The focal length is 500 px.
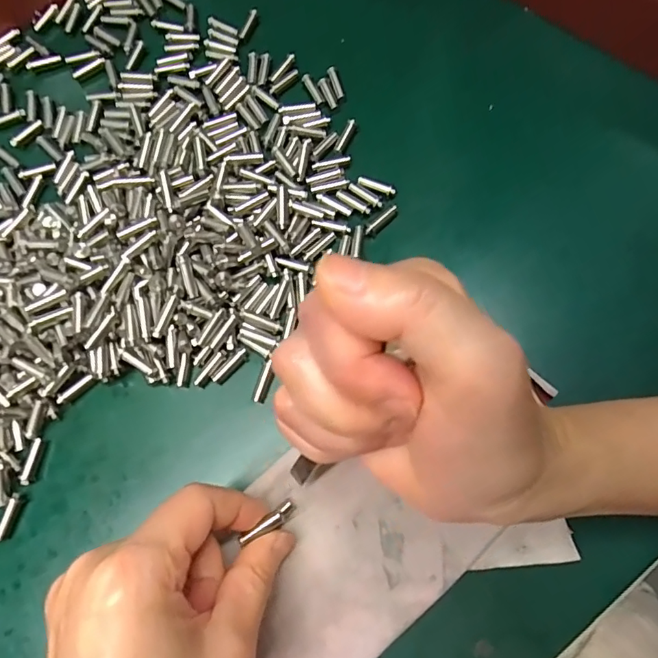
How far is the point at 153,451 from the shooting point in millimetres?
241

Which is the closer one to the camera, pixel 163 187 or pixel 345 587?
pixel 345 587

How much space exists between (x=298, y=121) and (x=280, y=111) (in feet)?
0.046

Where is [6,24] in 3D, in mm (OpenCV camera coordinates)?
(-197, -186, 304)

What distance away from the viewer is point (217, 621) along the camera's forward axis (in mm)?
167

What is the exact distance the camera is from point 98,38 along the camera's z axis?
0.299 m

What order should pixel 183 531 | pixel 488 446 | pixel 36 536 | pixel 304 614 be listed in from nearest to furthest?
pixel 488 446, pixel 183 531, pixel 304 614, pixel 36 536

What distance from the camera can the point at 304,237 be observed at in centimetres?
25.5

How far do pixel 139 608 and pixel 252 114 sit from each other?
0.241 meters

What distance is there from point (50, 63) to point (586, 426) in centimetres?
34.2

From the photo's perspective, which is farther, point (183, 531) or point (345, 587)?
point (345, 587)

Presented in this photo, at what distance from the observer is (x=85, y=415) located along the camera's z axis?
0.243m

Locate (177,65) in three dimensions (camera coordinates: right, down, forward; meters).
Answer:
(-0.088, -0.153, 0.289)

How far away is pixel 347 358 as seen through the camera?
0.129 meters

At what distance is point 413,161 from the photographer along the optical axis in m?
0.470

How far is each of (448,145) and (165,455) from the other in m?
0.350

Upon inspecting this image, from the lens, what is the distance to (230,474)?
238 millimetres

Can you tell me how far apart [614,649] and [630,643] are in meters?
0.011

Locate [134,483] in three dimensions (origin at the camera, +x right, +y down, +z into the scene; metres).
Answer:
(-0.093, 0.074, 0.238)

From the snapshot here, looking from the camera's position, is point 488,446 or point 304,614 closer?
point 488,446

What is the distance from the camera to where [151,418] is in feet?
0.798

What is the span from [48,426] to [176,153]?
0.503ft

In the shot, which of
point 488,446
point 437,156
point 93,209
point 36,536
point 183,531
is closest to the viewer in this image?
point 488,446
